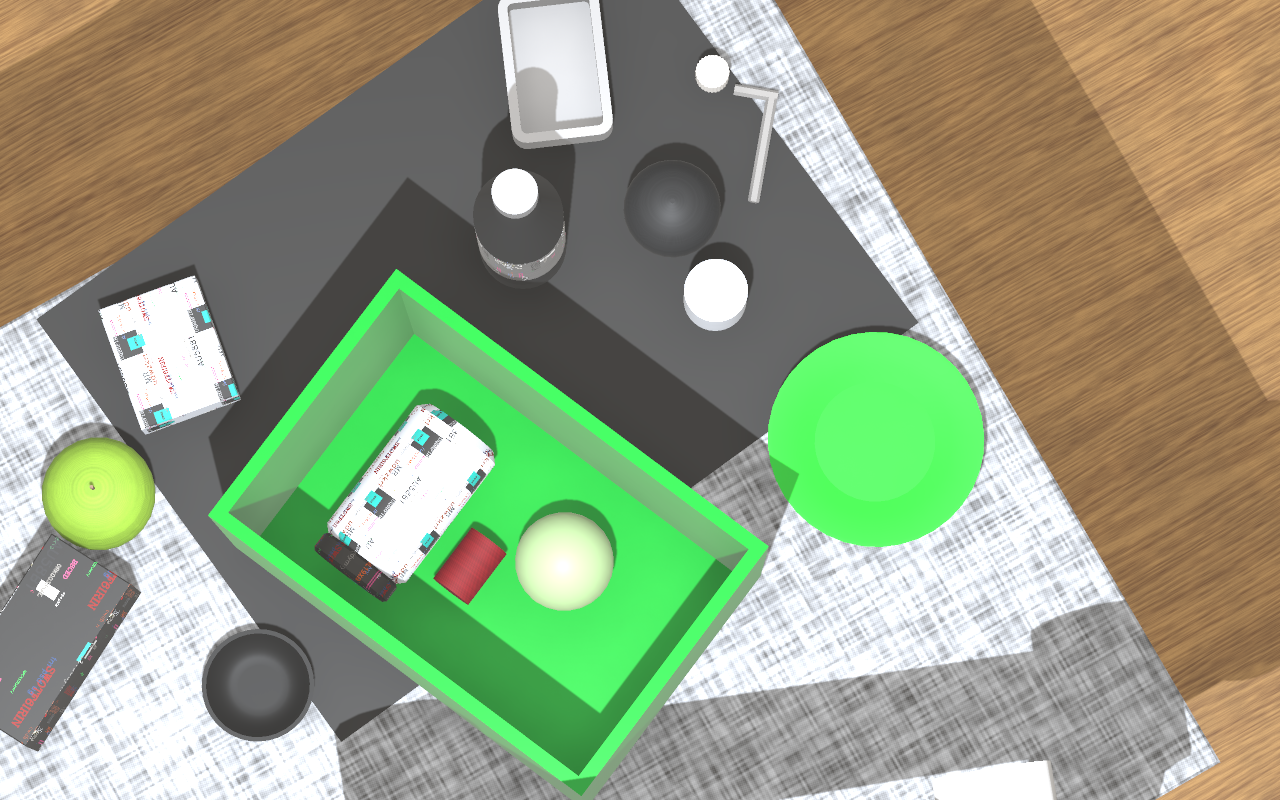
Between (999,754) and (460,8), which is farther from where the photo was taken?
(460,8)

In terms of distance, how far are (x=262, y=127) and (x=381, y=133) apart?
87.1cm

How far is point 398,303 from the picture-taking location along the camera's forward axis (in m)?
3.27

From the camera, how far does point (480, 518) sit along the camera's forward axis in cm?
342.3

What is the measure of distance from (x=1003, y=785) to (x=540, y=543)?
1.750 feet

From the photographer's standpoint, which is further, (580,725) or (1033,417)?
(1033,417)

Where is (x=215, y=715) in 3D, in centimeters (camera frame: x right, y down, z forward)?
(-28.8, 21.4, 338.9)

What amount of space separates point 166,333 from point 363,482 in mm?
174

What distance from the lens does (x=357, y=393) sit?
3.38 metres

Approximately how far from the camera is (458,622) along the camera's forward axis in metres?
3.42

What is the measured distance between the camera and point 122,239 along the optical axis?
4304 millimetres

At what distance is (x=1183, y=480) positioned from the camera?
4.28 meters

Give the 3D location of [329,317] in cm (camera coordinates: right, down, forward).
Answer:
(-21.4, -5.7, 344.3)

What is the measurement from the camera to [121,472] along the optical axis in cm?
336.6

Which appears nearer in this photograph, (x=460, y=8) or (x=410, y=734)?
(x=410, y=734)

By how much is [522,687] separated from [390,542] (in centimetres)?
14.3

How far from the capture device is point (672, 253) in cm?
340.7
